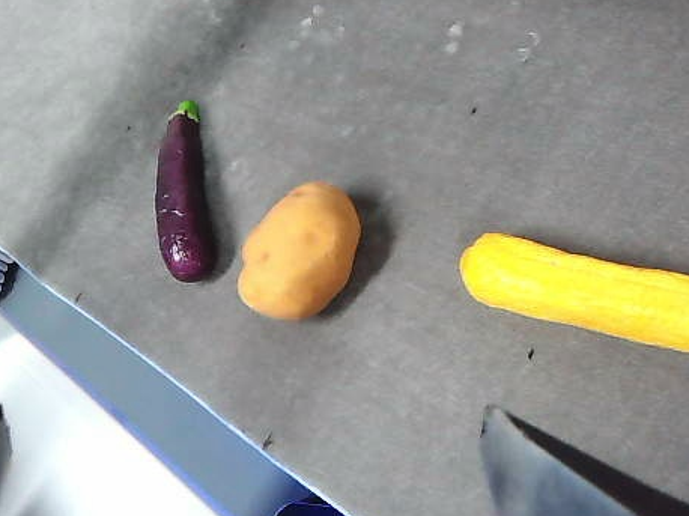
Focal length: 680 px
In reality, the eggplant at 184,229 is 0.04 meters wide.
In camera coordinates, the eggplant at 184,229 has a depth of 0.47 meters.
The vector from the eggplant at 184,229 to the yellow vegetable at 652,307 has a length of 0.28 meters.
